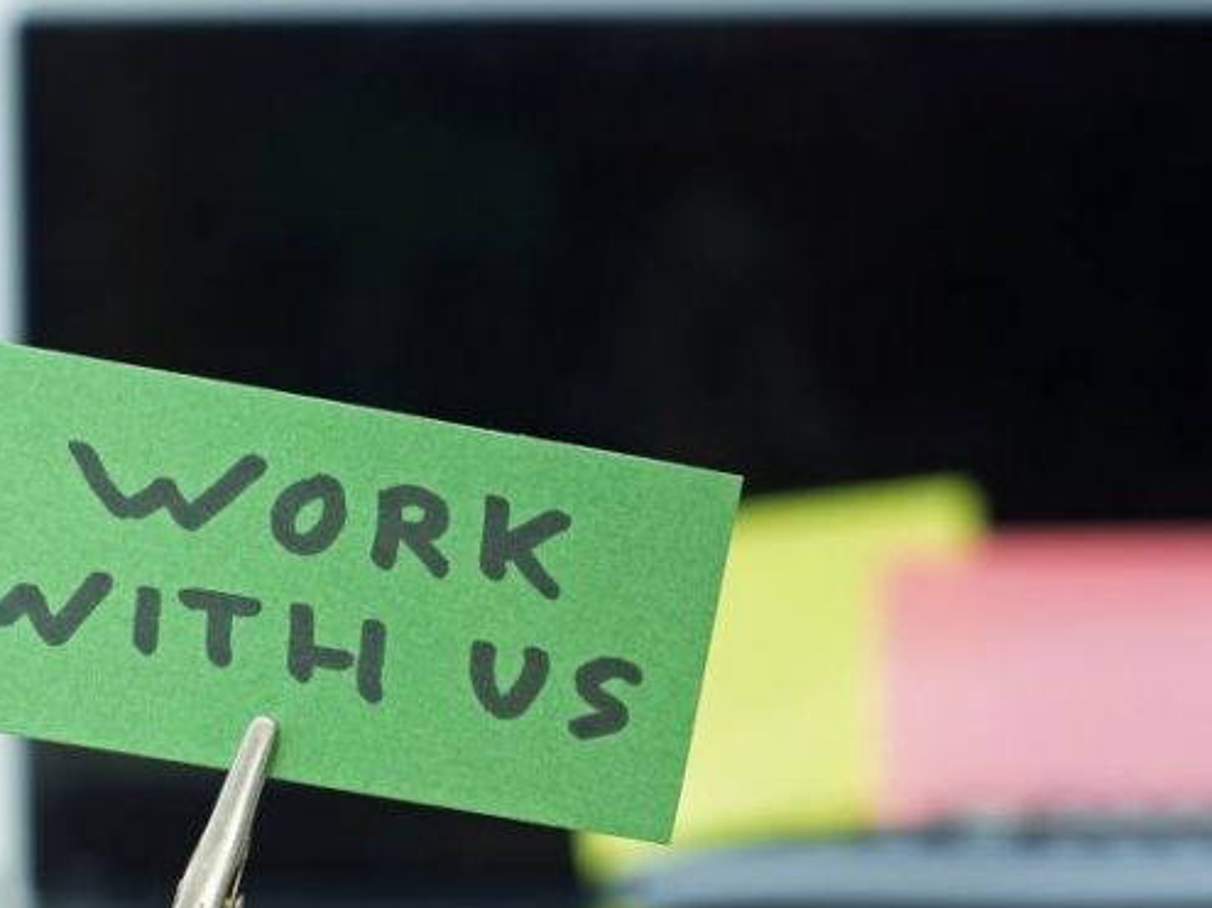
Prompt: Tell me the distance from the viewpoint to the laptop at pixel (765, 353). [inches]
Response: 35.1 inches

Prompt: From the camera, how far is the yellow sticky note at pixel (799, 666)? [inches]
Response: 34.5 inches

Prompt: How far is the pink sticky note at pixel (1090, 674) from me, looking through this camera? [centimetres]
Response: 88.3 centimetres

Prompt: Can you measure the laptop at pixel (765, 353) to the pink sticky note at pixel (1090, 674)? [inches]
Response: 3.7 inches

